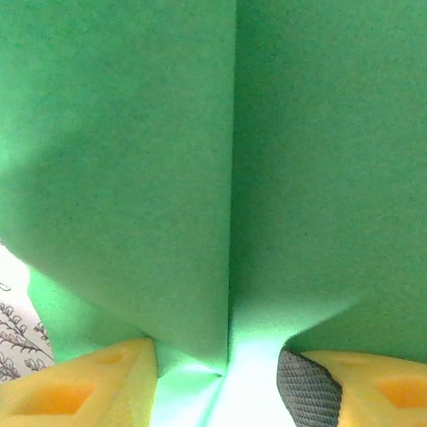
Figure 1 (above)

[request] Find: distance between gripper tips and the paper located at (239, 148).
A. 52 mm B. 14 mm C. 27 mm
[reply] A. 52 mm
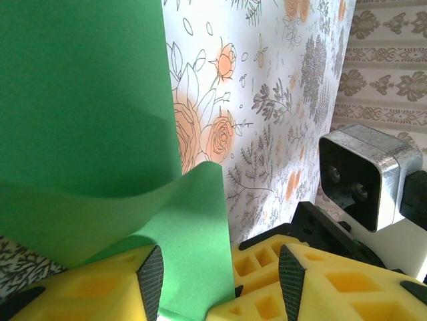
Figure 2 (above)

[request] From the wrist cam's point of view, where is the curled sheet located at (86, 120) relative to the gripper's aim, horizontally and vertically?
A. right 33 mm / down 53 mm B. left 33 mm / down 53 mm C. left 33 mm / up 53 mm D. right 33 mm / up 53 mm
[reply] C. left 33 mm / up 53 mm
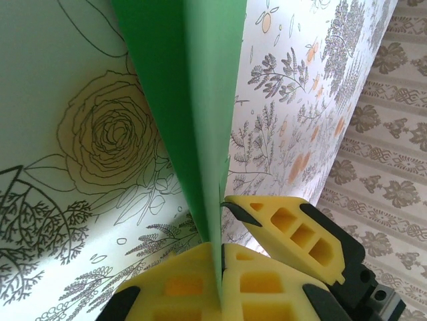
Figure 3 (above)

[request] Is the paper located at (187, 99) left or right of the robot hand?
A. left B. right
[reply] A. left
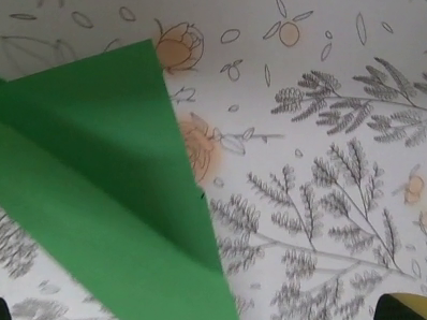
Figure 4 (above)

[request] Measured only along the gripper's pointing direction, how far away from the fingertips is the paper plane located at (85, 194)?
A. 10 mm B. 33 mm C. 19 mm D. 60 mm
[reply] D. 60 mm
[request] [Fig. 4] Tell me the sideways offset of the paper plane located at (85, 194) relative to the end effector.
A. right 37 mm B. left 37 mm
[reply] B. left 37 mm
